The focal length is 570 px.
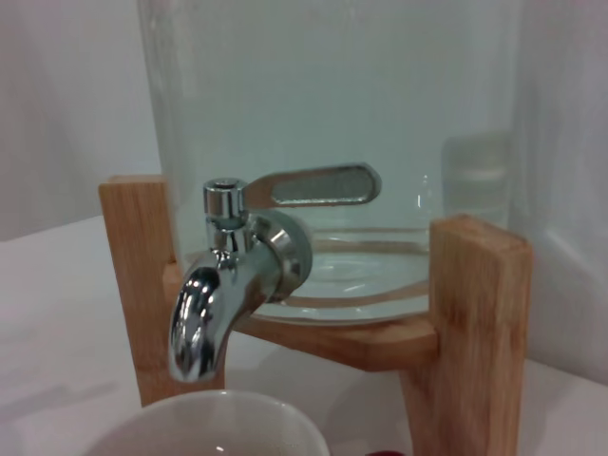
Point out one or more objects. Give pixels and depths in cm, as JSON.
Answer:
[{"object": "chrome faucet", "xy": [229, 275], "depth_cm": 18.0}]

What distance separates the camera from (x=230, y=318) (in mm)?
177

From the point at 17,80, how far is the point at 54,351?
537 mm

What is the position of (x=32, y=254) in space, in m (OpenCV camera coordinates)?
(-0.288, 0.024, 0.602)

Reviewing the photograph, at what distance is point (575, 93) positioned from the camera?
1.047 feet

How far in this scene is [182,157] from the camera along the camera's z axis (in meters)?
0.22

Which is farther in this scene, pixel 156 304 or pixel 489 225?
pixel 156 304

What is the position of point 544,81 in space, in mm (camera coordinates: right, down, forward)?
(132, -84, 328)

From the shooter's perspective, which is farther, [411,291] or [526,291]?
[411,291]

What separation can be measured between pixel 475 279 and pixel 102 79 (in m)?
0.59

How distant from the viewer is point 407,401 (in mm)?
245

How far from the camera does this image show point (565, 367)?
0.37 m

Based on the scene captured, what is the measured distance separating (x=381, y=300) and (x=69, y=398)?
0.24m

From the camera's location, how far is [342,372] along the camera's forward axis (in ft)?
1.23

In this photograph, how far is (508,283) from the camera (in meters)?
0.18

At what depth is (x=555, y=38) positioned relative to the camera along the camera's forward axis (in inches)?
12.51

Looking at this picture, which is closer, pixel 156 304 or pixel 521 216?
pixel 156 304

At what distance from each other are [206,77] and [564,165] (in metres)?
0.23
